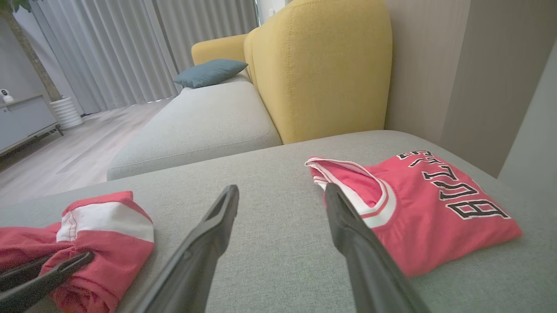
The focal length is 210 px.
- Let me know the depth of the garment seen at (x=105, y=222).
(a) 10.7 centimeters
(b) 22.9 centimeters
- (b) 22.9 centimeters
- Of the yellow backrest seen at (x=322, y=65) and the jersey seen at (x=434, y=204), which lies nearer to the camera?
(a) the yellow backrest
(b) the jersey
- (b) the jersey
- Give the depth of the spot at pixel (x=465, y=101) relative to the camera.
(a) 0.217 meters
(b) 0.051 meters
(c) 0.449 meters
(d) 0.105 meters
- (c) 0.449 meters
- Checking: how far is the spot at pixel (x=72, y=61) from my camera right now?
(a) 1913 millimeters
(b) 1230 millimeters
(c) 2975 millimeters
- (c) 2975 millimeters
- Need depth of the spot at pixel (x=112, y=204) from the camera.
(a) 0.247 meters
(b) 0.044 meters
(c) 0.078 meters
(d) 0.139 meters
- (a) 0.247 meters
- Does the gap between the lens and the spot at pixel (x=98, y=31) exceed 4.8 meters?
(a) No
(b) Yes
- (a) No
